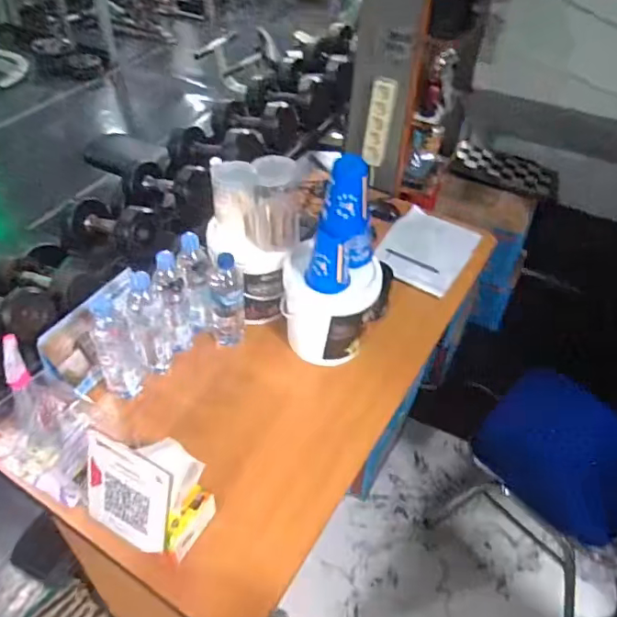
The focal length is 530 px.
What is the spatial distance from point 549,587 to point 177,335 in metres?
1.425

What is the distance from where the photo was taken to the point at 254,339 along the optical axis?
121.8 cm

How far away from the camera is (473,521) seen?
67.02 inches

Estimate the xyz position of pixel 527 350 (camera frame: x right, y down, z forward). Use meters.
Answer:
(1.089, 0.208, 2.641)

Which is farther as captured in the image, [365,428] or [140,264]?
[140,264]

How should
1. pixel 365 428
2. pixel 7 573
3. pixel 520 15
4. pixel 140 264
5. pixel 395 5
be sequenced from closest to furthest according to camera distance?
pixel 365 428 < pixel 140 264 < pixel 395 5 < pixel 7 573 < pixel 520 15

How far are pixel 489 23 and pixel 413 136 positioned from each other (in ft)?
2.201

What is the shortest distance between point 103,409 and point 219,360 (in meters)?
0.262

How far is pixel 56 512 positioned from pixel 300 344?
0.550m

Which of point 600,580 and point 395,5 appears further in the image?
point 600,580

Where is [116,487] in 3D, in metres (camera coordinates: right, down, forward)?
(-0.290, 0.271, 0.801)

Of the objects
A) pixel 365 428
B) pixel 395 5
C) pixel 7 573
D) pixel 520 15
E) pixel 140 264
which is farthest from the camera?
pixel 520 15

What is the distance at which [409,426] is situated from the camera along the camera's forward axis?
199.2cm

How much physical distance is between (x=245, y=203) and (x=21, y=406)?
1.910ft

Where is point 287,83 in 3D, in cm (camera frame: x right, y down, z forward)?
(-8.8, -96.0, 226.1)

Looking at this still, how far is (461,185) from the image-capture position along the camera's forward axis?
2.624 metres

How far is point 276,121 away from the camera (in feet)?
5.586

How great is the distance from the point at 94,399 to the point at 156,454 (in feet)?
0.860

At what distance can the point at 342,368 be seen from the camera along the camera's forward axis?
115.2cm

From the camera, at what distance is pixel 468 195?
2.656m

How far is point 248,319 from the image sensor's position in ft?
4.060

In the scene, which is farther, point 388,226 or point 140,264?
point 388,226

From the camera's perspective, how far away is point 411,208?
1.678 metres
